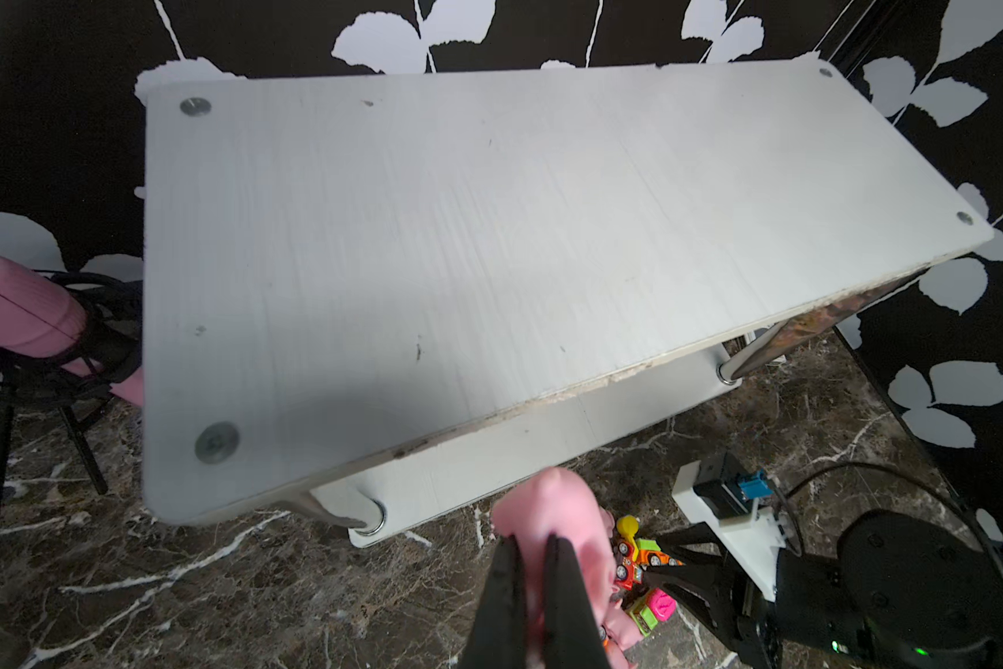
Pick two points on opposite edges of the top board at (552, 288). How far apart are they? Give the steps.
True size ≈ 38.7 cm
Edges: (144, 303), (902, 276)
Apparent size = √((902 − 144)² + (303 − 276)²) = 758 px
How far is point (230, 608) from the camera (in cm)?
37.3
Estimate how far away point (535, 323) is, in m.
0.17
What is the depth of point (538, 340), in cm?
16.7
